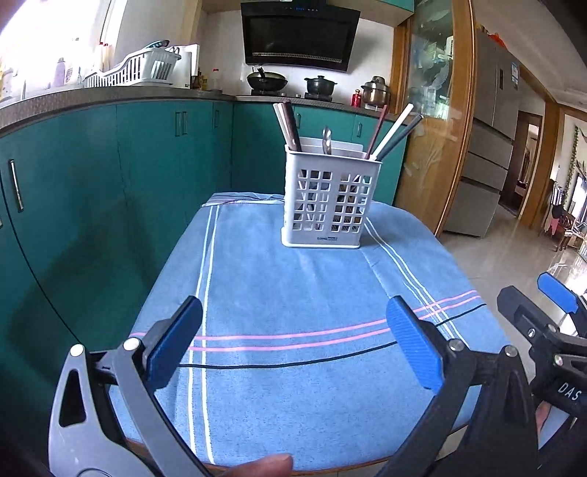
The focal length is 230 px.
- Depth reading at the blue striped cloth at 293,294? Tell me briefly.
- That's 11.2 inches.
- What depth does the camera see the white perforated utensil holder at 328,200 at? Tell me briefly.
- Maybe 13.2 inches.
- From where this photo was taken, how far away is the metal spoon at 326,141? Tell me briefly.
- Its depth is about 12.7 inches.
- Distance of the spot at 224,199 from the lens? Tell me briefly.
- 20.0 inches.
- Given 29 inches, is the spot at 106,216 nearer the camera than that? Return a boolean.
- true
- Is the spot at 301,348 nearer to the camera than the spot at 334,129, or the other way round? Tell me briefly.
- The spot at 301,348, by the look of it.
